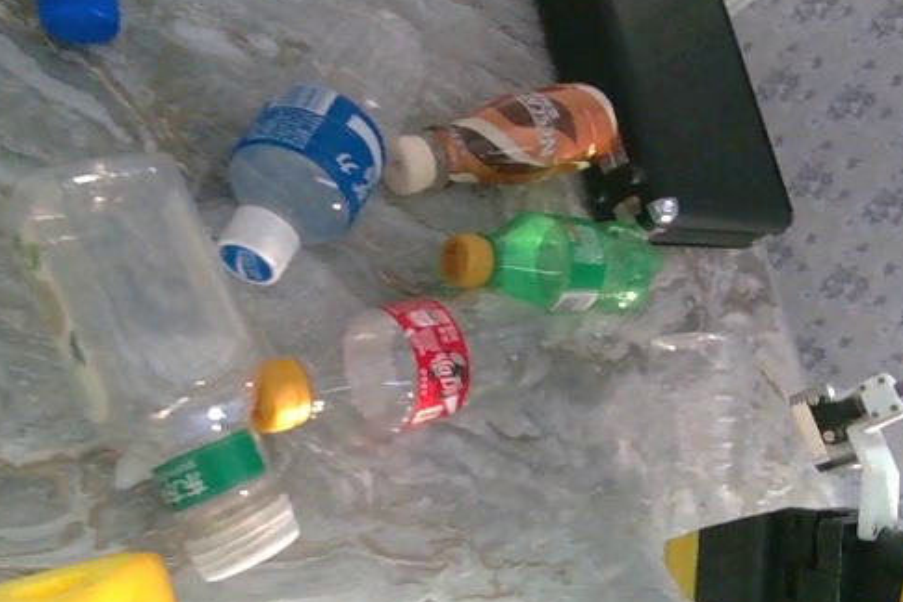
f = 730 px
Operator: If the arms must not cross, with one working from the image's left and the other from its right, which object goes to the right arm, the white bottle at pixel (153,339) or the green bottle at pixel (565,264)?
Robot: The green bottle
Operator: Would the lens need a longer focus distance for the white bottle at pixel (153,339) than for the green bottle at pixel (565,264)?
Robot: No
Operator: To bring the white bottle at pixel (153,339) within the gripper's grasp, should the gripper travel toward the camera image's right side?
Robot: No
